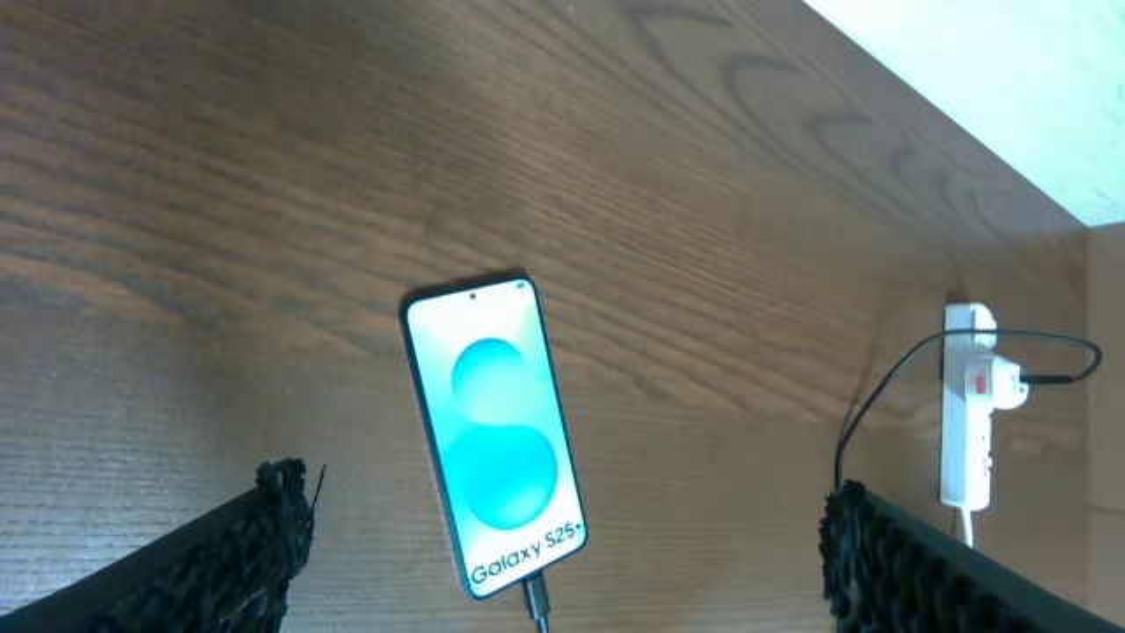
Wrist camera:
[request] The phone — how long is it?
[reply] I'd put the phone at 6.2 inches.
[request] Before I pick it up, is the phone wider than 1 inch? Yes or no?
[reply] Yes
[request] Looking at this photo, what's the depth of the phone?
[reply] 11.5 inches, roughly.
